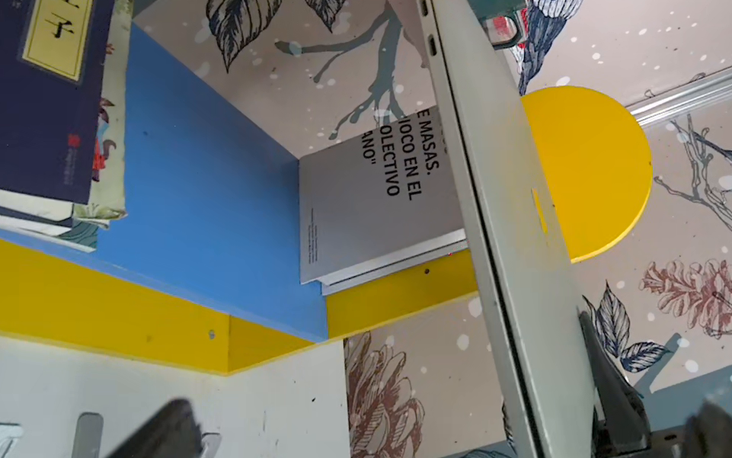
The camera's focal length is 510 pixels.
pixel <128, 261> depth value ... 40.0 cm
pixel <263, 174> depth value ... 58.4 cm
pixel <126, 310> depth value ... 56.3 cm
pixel <595, 52> depth value ... 77.0 cm
